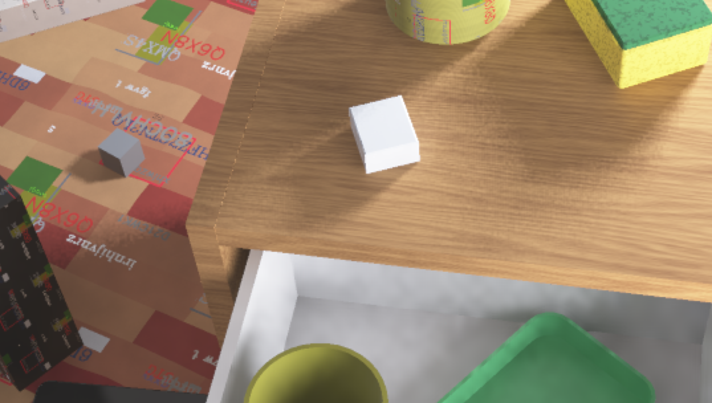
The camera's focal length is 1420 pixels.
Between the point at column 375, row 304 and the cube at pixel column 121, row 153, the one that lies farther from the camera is the cube at pixel column 121, row 153.
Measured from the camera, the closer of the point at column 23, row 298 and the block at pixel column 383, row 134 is the block at pixel column 383, row 134.
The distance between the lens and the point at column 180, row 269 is 47.9 inches.
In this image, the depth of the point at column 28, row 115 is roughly 52.7 inches.
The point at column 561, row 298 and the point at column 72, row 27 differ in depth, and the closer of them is the point at column 561, row 298.
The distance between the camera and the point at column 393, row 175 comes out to 32.8 inches.
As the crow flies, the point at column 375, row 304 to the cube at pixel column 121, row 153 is 15.4 inches.
